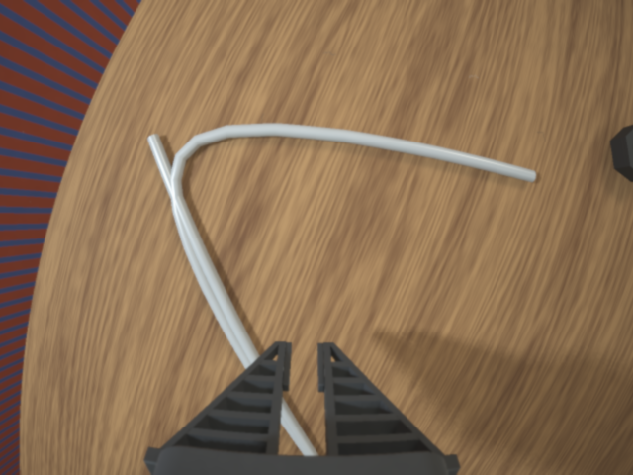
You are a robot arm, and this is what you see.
the depth at the spot at x=224, y=13? -> Approximately 19.4 centimeters.
I need the actual distance from the spot at x=224, y=13 to the spot at x=296, y=73, not the on-screen one. -> Looks like 6.3 centimeters.
how much further back is the spot at x=29, y=102 compared to the spot at x=498, y=16 -> 24.7 centimeters more distance.
